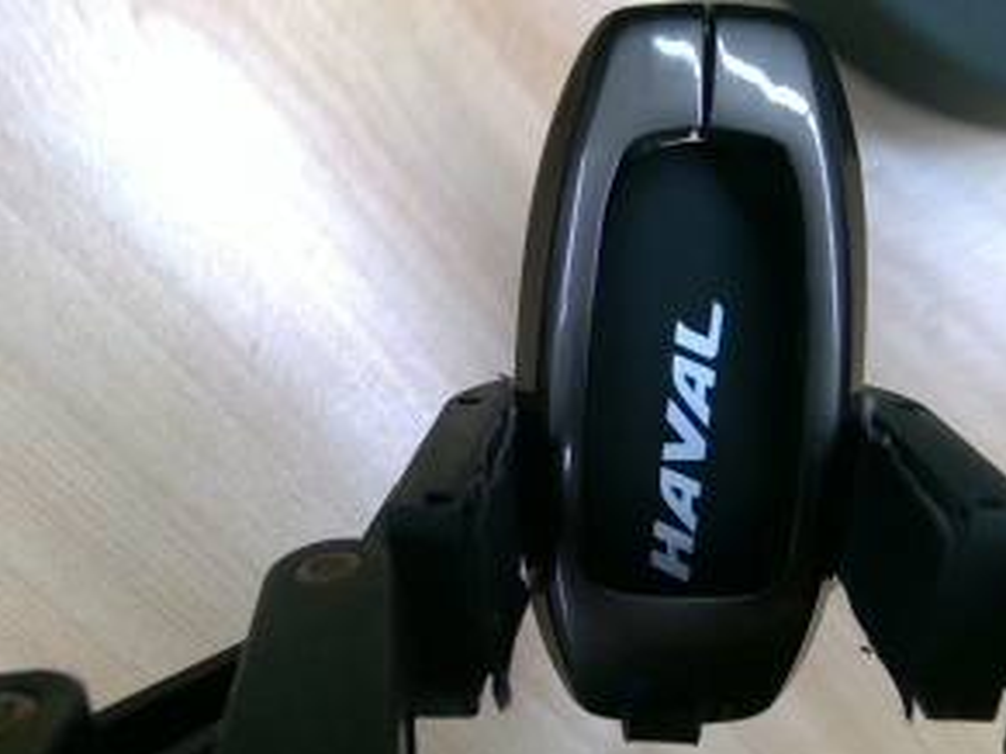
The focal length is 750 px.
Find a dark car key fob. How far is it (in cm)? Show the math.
Position in the image: (693, 268)
Endpoints: (516, 367), (851, 379)
Size in pixels = √((851 - 516)² + (379 - 367)²) = 335 px
Physical size ≈ 3.6 cm
Depth = focal length × physical size / size in pixels = 750 × 3.6 / 335 = 8.1 cm
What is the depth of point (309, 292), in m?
0.152
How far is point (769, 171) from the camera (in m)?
0.076
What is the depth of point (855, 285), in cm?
7.8
